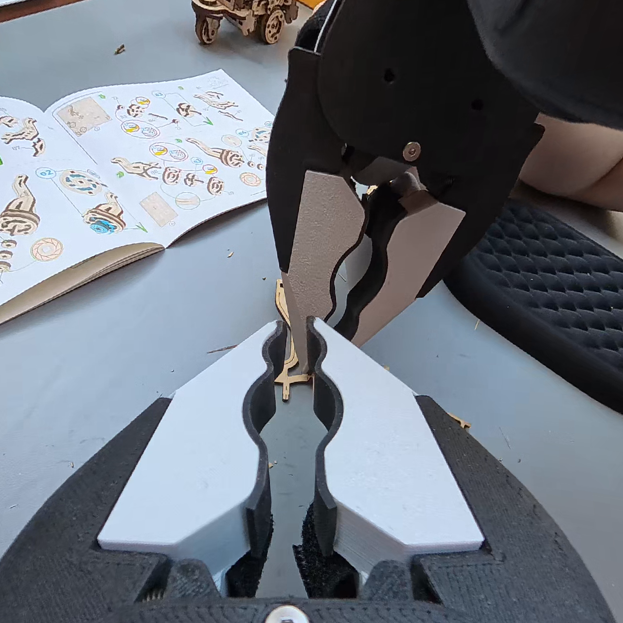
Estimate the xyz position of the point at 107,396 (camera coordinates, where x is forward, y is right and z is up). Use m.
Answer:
(0.181, -0.099, -0.042)

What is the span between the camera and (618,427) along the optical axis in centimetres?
24.4

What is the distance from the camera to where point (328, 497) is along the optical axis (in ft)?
0.22

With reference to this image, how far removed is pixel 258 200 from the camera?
282 mm

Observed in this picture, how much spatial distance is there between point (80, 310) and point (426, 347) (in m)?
0.20

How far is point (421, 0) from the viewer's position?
119 millimetres

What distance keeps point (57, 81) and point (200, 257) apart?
0.612ft

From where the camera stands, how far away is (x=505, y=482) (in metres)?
0.07

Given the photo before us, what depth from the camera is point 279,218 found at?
0.15 metres

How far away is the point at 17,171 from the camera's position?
22.3 centimetres

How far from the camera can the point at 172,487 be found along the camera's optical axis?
0.07 metres

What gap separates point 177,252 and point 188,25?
26.8 cm

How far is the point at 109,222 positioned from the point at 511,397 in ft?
0.84

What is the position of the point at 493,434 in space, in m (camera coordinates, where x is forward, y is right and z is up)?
(0.220, 0.103, -0.072)

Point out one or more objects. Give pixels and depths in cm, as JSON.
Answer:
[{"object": "open instruction booklet", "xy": [34, 195], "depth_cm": 21.7}]
